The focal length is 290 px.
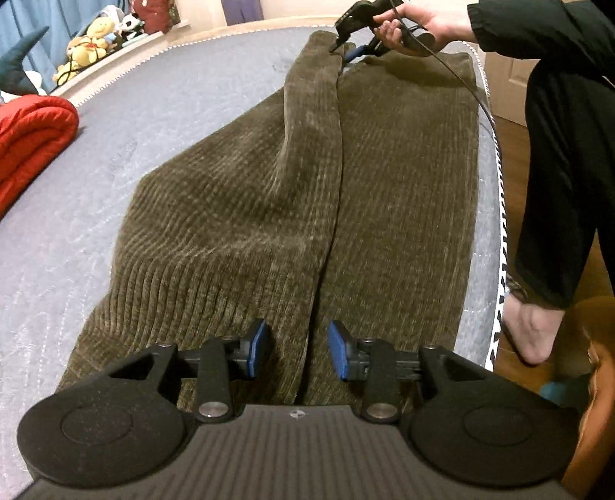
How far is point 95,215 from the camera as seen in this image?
320 millimetres

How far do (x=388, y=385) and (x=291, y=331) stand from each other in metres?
0.078

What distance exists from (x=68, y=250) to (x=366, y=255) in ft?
1.194

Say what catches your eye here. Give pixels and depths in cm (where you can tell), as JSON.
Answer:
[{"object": "grey mattress", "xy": [115, 154], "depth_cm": 42.5}, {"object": "folded red blanket", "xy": [31, 142]}]

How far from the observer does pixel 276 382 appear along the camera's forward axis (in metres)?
0.132

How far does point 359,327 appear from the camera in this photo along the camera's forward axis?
6.05 inches

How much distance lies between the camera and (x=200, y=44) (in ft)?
3.325

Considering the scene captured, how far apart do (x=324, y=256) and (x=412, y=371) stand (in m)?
0.102

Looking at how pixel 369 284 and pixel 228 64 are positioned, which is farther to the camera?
pixel 228 64

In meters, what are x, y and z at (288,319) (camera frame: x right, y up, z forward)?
(-0.005, -0.032, 0.149)

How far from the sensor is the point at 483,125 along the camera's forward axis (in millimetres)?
304

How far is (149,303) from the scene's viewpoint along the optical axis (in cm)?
14.9

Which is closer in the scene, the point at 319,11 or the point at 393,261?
the point at 393,261

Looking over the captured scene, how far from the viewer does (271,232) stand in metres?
0.195

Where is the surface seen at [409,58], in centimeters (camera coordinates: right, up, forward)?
(22.6, 40.9, 45.4)

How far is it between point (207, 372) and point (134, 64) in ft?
5.368

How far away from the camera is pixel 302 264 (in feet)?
0.549

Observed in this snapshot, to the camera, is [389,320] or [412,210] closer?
[389,320]
